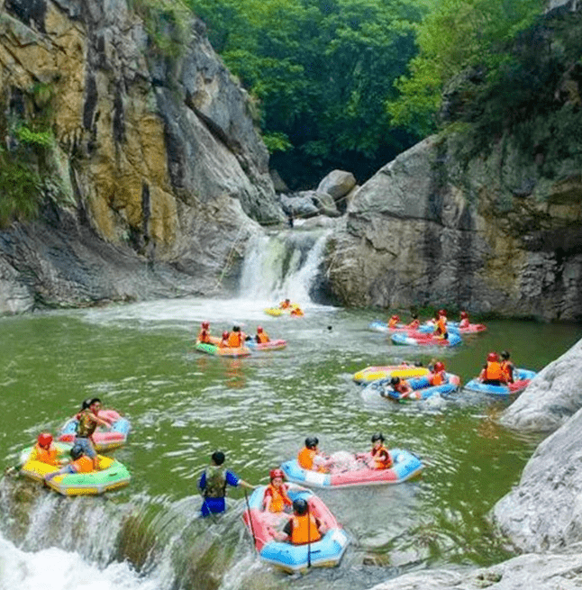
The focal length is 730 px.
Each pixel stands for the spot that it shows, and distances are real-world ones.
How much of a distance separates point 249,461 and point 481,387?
6731mm

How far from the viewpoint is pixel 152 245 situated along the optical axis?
30.2 meters

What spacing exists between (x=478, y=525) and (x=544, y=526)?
1158 mm

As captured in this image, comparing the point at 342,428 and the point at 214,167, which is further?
the point at 214,167

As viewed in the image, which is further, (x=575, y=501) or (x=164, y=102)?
(x=164, y=102)

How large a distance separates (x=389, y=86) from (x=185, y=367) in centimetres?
3328

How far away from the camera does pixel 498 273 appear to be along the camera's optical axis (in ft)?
89.4

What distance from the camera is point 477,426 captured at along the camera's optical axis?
1399cm

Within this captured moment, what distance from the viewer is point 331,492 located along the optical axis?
11078mm

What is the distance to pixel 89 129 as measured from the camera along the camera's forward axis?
93.6ft

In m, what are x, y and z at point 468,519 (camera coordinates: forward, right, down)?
(9.98, 2.44, 3.08)

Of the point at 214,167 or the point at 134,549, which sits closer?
the point at 134,549

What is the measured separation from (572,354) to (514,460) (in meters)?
2.91

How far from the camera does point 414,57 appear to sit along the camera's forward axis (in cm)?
4606

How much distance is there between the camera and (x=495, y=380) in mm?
16500

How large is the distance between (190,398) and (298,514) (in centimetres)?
693

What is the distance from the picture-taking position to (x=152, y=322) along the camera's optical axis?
24.4 meters

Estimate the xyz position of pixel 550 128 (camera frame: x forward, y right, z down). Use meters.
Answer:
(25.50, 9.12, -5.85)

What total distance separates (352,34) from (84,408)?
3880 centimetres

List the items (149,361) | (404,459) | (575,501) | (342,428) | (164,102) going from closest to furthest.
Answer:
1. (575,501)
2. (404,459)
3. (342,428)
4. (149,361)
5. (164,102)

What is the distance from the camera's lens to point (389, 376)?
16.8 m

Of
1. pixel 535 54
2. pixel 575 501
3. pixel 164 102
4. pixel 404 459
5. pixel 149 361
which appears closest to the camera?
pixel 575 501

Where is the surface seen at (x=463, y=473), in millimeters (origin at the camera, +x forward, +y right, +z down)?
(11625, 2759, 2852)
